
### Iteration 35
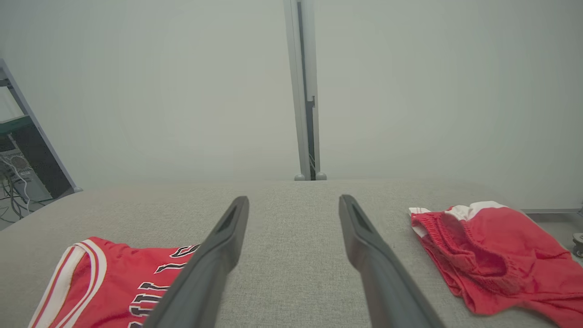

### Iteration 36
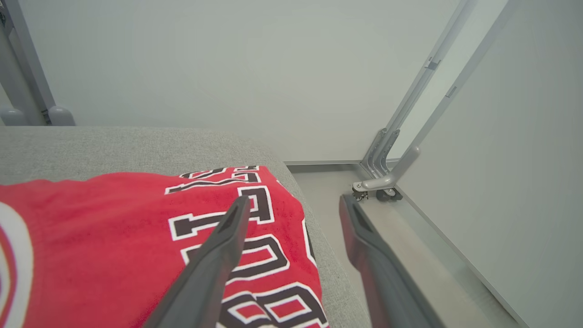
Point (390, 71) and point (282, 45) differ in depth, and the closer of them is point (282, 45).
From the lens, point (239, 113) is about 60.3 centimetres away.
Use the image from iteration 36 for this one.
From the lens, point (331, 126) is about 73.8 centimetres away.
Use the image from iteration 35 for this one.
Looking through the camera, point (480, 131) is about 66.1 centimetres away.
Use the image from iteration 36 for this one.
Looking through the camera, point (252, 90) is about 57.1 centimetres away.
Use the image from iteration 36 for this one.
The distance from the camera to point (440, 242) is 78.5 centimetres.
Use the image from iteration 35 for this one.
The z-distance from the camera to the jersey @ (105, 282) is 25.8 centimetres.
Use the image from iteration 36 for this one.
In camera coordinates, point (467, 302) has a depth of 63.2 centimetres.
